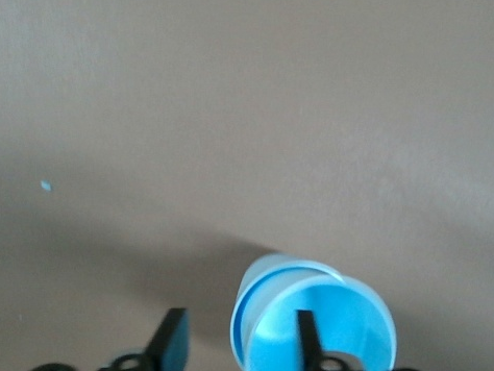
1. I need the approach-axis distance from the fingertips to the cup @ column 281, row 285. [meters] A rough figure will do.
Roughly 0.05 m.
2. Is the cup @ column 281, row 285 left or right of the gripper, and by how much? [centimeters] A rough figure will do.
It's 2 cm right.
